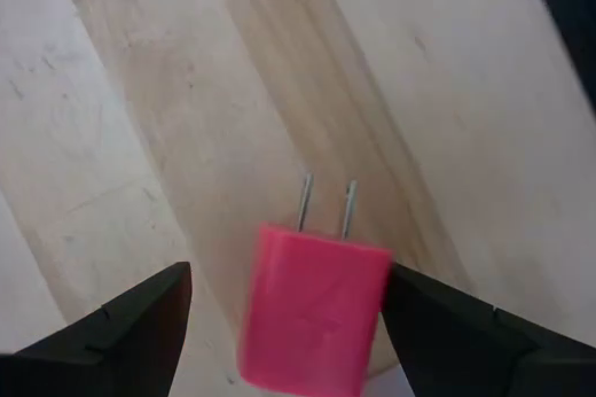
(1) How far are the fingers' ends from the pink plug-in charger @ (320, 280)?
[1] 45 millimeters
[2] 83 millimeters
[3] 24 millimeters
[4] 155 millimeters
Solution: 3
